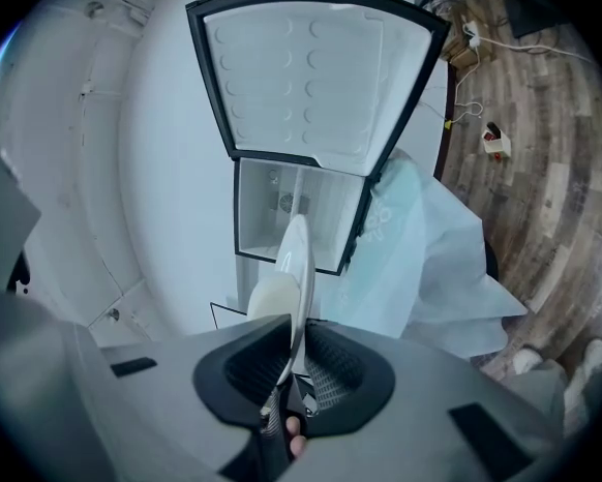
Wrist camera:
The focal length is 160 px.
<question>Which sits further from the lens, point (293, 145) or point (158, 275)? Answer in a sentence.</question>
<answer>Point (158, 275) is further.</answer>
<question>How far is point (222, 280) from where the picture was taken? Roughly is fine. Tell me briefly.</question>
<answer>Maybe 1319 mm.</answer>
<question>Tell me the distance between point (171, 263) and point (364, 317). Roughly is fine. Tell me briefly.</question>
<answer>Close to 1826 mm.</answer>
<question>Depth check: which is nearer the camera, point (322, 209) or point (364, 317)? Answer in a sentence.</question>
<answer>Point (364, 317) is in front.</answer>
<question>Could you work out the distance between point (322, 209) and point (158, 275)? Roughly is fine. Tell me briefly.</question>
<answer>2083 mm</answer>
<question>Point (171, 263) is less than 670 mm from camera, true? Reply YES or NO.</question>
<answer>NO</answer>
<question>Distance between point (293, 145) and point (222, 280) please
Roughly is fine. Tell me briefly.</question>
<answer>1338 mm</answer>
<question>What's the range from the camera to point (231, 140)? Roughly is fine. Tell me briefly.</question>
<answer>355 mm or so.</answer>
